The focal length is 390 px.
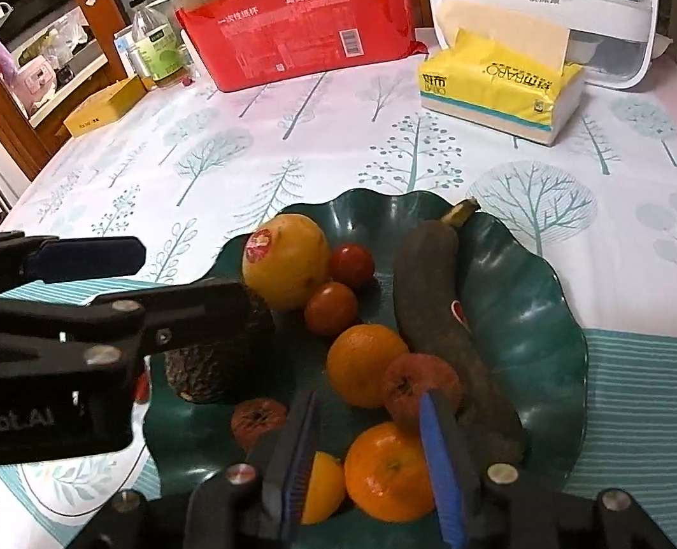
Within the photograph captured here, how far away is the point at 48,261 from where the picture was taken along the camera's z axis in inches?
5.21

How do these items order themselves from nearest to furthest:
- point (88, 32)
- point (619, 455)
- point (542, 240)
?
1. point (619, 455)
2. point (542, 240)
3. point (88, 32)

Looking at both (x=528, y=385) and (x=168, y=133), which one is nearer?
(x=528, y=385)

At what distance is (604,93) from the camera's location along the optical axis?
0.321 meters

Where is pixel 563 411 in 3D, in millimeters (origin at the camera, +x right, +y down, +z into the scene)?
(100, 61, 145)

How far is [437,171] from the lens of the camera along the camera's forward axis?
0.294 metres

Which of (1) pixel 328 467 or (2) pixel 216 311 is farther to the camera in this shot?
(1) pixel 328 467

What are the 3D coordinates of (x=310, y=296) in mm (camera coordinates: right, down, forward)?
(-16, 12, 215)

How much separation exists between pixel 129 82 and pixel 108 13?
8.49 inches

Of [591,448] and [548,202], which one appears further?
[548,202]

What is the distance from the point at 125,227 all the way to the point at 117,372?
361 mm

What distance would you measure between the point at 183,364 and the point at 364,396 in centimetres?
9.3

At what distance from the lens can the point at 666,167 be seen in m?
0.240

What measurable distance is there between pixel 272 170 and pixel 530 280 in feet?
0.817

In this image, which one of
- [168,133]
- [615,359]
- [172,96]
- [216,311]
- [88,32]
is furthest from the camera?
[88,32]

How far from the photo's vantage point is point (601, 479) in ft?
0.454

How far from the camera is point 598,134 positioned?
28.2cm

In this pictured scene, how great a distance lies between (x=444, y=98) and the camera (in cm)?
32.5

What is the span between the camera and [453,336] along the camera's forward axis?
169 millimetres

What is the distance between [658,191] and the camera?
0.752 feet

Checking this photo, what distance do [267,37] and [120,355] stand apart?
47.5 centimetres

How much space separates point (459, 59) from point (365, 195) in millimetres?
168

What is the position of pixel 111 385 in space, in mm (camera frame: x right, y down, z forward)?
(-45, 21, 65)
